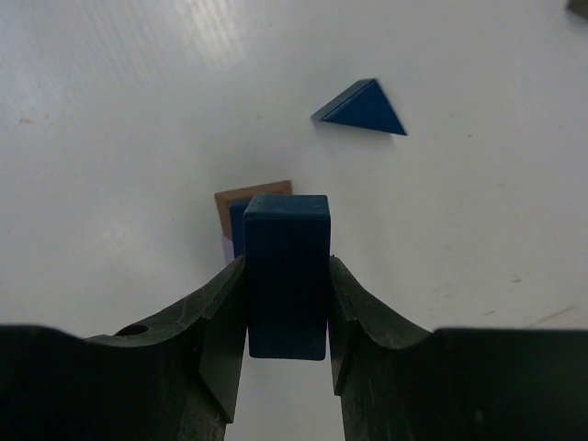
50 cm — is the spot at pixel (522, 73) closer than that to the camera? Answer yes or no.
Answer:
yes
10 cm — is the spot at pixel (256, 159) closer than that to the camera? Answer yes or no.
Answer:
no
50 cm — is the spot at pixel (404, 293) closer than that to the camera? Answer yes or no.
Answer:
yes
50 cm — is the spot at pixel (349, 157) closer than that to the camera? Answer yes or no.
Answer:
yes
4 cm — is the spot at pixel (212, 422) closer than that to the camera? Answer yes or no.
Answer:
no
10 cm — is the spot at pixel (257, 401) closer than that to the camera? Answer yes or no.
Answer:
no
